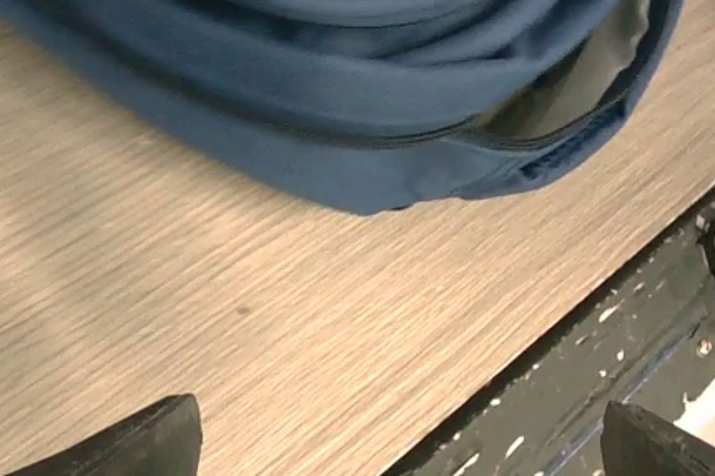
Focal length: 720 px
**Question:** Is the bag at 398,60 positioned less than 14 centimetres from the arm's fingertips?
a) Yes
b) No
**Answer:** a

